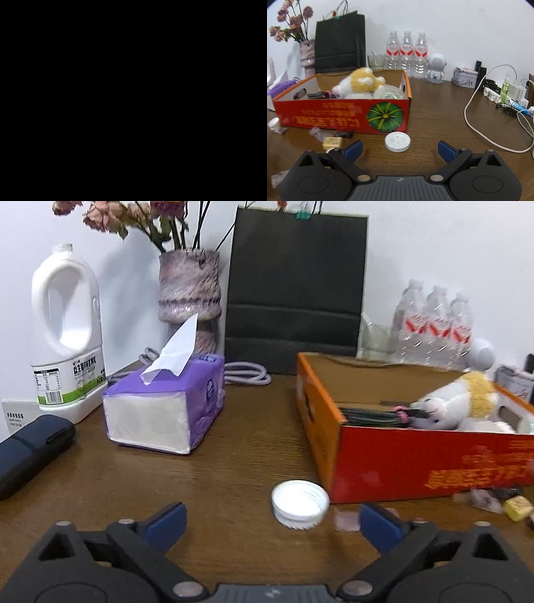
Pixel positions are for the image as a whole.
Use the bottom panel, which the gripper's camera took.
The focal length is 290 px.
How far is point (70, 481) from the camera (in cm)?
22.6
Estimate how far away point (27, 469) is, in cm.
20.7
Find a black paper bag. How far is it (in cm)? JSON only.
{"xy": [297, 289], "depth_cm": 48.5}
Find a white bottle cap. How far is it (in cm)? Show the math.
Location: (300, 503)
Edges: (271, 504), (329, 504)
Apparent span = 329 - 271 = 58 px
Physical span ~ 4.2 cm
Distance from the camera = focal length * physical span / apparent span = 290 * 4.2 / 58 = 21.0 cm
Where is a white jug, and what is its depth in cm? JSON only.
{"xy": [68, 335], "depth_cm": 30.4}
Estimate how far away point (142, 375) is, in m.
0.251
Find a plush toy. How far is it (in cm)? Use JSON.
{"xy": [457, 402], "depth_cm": 29.9}
